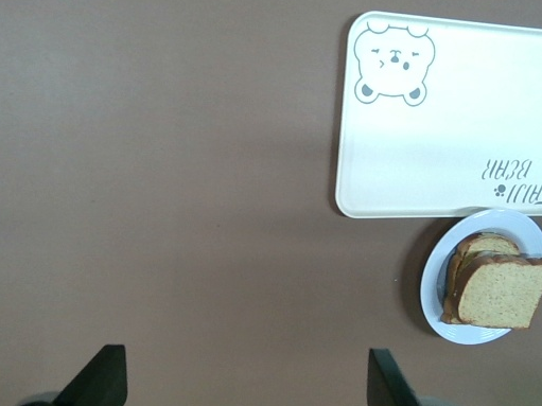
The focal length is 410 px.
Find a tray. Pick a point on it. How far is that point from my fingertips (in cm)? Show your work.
Where the fingertips would meet: pixel (248, 369), depth ≈ 16.4 cm
Tray: pixel (462, 112), depth ≈ 57.7 cm
Forward = object depth - fingertip depth = 57.7 - 16.4 = 41.3 cm
Right of the fingertips ≈ 27.7 cm
Down from the fingertips ≈ -20.4 cm
Total distance = √(forward² + right² + down²) = √(41.3² + 27.7² + (-20.4)²) = 53.8 cm
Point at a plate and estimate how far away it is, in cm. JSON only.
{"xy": [514, 225], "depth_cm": 60.5}
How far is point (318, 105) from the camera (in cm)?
53.4
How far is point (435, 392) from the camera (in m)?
0.690
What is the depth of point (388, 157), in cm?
57.0
